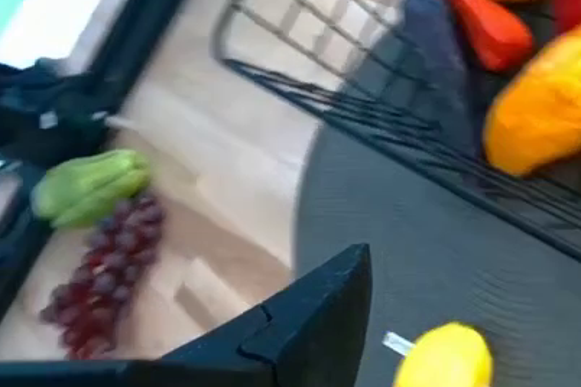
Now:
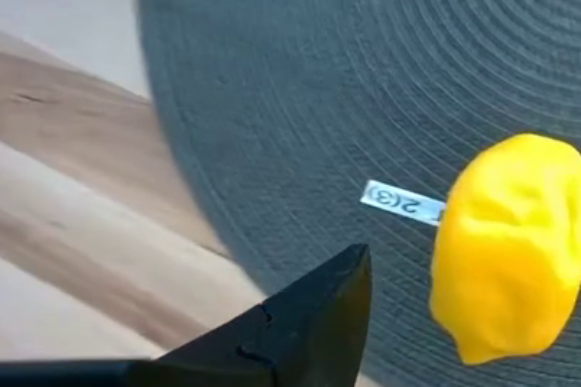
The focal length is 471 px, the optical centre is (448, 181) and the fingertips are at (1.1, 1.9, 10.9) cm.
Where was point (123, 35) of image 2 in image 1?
[283, 232]
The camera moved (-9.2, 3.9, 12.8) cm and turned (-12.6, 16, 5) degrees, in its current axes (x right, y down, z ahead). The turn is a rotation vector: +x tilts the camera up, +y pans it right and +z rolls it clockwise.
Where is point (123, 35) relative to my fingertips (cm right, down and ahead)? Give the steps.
Match in image 1: (283, 232)
Lens distortion: small
With the camera's turn undone = (283, 232) rotated by (12.6, -16, -5) degrees = (117, 150)
Shift in y = 150 - 35 = 115 px
Pixels from centre = 150 - 181 = -31 px
Depth = (focal length * move down - pixels from centre * move ahead) / shift = (471 * 3.9 - (-31) * 12.8) / 115 = (1836.9 - (-396.8)) / 115 = 2233.7 / 115 = 19.4 cm
Right of the camera: about -13.5 cm
Down from the camera: about -6.1 cm
Offset = (right, down, depth) - fingertips = (-13.5, -6.1, 19.4) - (1.1, 1.9, 10.9) = (-14.6, -8.0, 8.5) cm
Would the fingertips close on that exact spot? no
